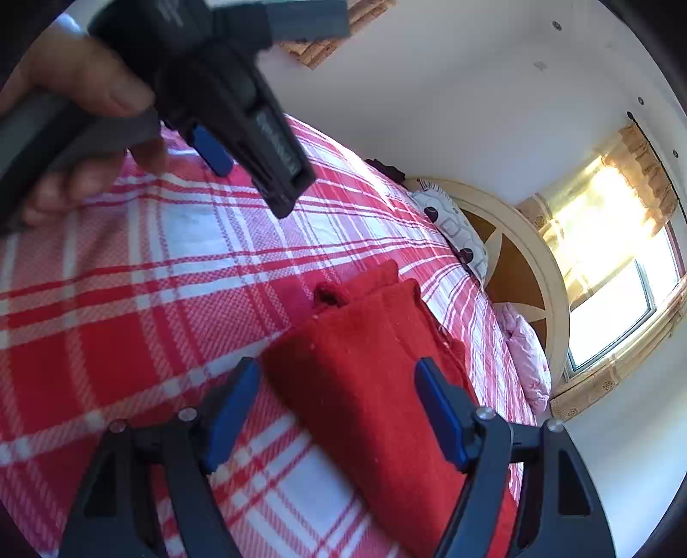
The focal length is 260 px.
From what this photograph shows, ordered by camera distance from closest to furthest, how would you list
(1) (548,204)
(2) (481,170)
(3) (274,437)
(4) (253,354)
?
(3) (274,437) → (4) (253,354) → (1) (548,204) → (2) (481,170)

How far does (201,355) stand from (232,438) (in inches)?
1.84

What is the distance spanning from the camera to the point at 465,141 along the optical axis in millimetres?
1487

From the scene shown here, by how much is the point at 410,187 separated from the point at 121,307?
185.5 cm

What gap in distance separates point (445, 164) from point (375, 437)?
6.341 feet

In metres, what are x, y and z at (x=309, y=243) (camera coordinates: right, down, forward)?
(-0.024, -0.046, 0.240)

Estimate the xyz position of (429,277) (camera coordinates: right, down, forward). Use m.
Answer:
(0.185, -0.032, 0.498)

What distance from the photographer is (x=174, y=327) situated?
0.10 m

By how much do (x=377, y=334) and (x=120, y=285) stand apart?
160 millimetres

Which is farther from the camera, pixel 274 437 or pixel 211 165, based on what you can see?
pixel 211 165

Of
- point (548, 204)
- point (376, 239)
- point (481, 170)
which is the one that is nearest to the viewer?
point (376, 239)

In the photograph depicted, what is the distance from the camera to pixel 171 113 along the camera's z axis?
6.2cm

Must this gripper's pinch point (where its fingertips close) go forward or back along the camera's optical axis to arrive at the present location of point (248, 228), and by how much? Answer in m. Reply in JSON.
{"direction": "forward", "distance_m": 0.052}

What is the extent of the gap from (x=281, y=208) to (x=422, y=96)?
214.8 cm

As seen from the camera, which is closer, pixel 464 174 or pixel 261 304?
pixel 261 304

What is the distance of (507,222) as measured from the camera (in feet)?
4.59

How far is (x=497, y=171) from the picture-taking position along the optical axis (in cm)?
141.3

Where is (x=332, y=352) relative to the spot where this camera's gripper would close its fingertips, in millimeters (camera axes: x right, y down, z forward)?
(-2, -6, 2)

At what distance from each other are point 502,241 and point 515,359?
797 mm

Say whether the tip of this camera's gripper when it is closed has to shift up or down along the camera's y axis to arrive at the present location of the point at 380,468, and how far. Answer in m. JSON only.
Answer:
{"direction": "down", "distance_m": 0.058}

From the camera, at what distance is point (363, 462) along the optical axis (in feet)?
0.39

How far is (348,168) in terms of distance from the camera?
1.667ft

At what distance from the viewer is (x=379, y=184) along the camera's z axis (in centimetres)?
67.7

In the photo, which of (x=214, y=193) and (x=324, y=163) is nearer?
(x=214, y=193)

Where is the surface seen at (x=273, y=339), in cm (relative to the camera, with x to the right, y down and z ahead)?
(-3.5, 2.6, 14.6)

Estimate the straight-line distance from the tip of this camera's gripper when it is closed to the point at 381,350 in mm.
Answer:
57

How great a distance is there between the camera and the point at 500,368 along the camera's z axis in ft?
2.31
